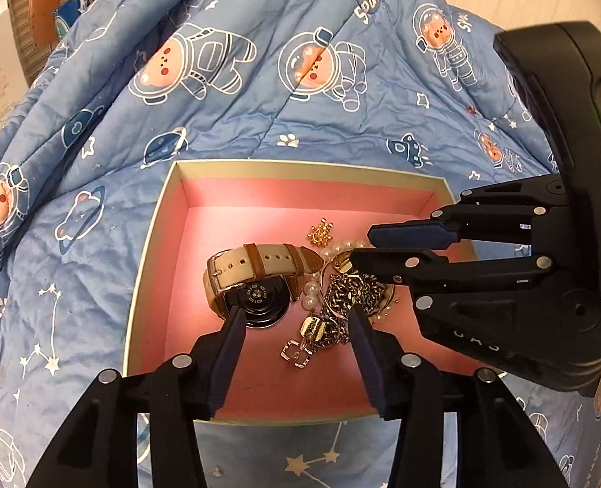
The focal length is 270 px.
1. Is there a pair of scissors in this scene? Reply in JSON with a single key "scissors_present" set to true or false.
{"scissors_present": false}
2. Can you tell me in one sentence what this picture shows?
Black robotic grippers are positioned around an open box with a pink interior that holds a watch and a pile of jewelry, resting on a blue quilted fabric printed with astronaut characters, planets and stars.
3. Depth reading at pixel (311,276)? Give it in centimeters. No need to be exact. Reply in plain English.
In camera coordinates, pixel (311,276) has a depth of 17 cm.
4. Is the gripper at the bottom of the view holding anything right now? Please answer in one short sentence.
No, its jaws are open and nothing is gripped between them.
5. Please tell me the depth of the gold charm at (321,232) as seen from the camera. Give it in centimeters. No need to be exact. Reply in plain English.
Looking through the camera, the gold charm at (321,232) is about 19 cm away.
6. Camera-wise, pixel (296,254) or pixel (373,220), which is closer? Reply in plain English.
Looking at pixel (296,254) and pixel (373,220), what sits nearer the lens is pixel (296,254).
